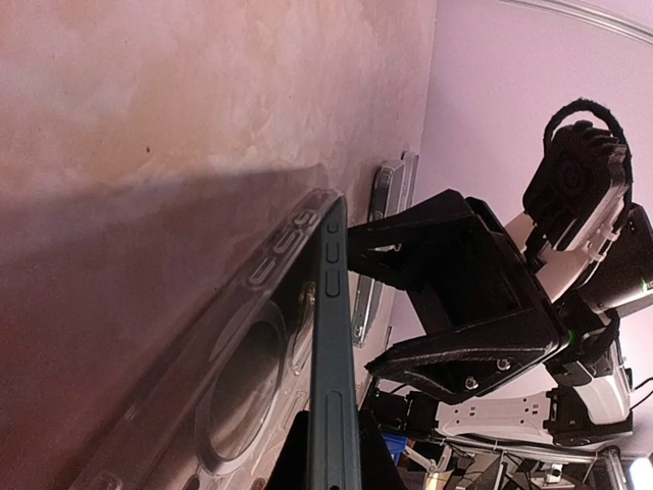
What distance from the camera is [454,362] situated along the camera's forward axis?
6.93 inches

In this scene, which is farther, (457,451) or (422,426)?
(457,451)

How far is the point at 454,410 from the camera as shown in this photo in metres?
0.54

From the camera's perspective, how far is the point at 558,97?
21.44 inches

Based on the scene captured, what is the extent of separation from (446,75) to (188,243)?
67.6 cm

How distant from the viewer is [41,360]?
38 millimetres

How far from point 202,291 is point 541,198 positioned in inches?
5.68

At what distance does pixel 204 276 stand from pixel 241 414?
0.05m

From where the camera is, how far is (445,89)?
2.022 ft

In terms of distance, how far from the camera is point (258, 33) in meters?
0.07

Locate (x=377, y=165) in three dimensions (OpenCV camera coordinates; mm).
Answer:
(34, -55, 243)

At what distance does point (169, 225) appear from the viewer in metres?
0.06

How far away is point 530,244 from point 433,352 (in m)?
0.08

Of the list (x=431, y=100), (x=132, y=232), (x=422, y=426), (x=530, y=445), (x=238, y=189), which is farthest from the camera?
(x=530, y=445)

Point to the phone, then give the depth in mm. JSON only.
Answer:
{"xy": [334, 338], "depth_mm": 85}

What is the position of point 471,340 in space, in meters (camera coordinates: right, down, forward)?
(0.060, 0.040, 0.140)

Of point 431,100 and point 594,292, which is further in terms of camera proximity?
point 431,100

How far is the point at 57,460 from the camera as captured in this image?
0.04 m

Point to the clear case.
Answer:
[240, 369]
